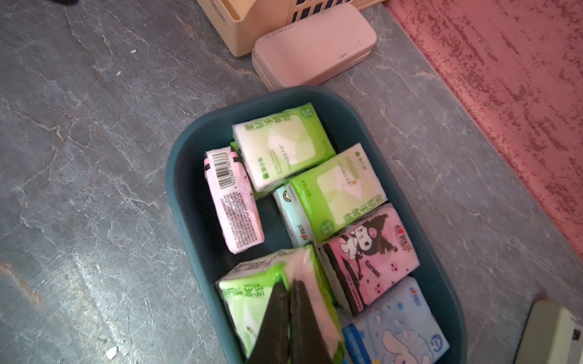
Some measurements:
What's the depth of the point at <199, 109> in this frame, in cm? 21.8 cm
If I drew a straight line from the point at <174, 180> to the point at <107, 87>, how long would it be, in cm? 15.2 cm
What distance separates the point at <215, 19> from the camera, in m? 0.230 m
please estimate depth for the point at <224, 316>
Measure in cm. 12.2 cm
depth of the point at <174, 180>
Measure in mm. 133 mm
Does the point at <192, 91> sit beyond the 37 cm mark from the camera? no
